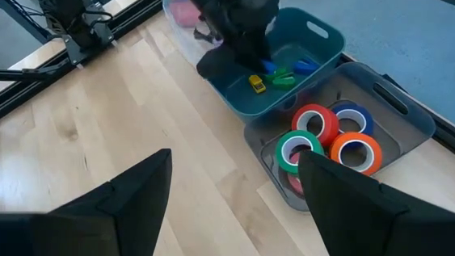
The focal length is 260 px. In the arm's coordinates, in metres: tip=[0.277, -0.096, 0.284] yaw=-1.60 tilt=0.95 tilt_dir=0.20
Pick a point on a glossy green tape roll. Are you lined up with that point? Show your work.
Glossy green tape roll: at (297, 137)
Where the gripper would land if lowered vertically: (289, 241)
Gap right in the picture ~ 0.032 m
Gap up in the picture ~ 0.124 m
Picture right, in the arm's axes = (cos(yaw), sin(yaw)) = (cos(-1.60), sin(-1.60)) = (-0.029, -1.000)
Picture up, in the arm's axes = (-sin(yaw), cos(yaw)) = (1.000, -0.029)
Move = gap right * picture right + gap up * picture up = 0.032 * (-0.029, -1.000) + 0.124 * (1.000, -0.029) = (0.123, -0.036) m
Target = tip + move = (0.277, -0.096) + (0.123, -0.036) = (0.400, -0.132) m
Length of the move = sqrt(0.123**2 + (-0.036)**2) = 0.128 m
Lined up (within 0.02 m)? 0.128 >= 0.02, so no
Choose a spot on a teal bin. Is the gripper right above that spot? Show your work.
Teal bin: at (303, 37)
Where the gripper would land if lowered vertically: (289, 241)
Gap right in the picture ~ 0.074 m
Gap up in the picture ~ 0.331 m
Picture right, in the arm's axes = (cos(yaw), sin(yaw)) = (cos(-1.60), sin(-1.60)) = (-0.029, -1.000)
Picture up, in the arm's axes = (-sin(yaw), cos(yaw)) = (1.000, -0.029)
Move = gap right * picture right + gap up * picture up = 0.074 * (-0.029, -1.000) + 0.331 * (1.000, -0.029) = (0.329, -0.084) m
Target = tip + move = (0.277, -0.096) + (0.329, -0.084) = (0.606, -0.180) m
Length of the move = sqrt(0.329**2 + (-0.084)**2) = 0.340 m
Lined up (within 0.02 m)? 0.340 >= 0.02, so no
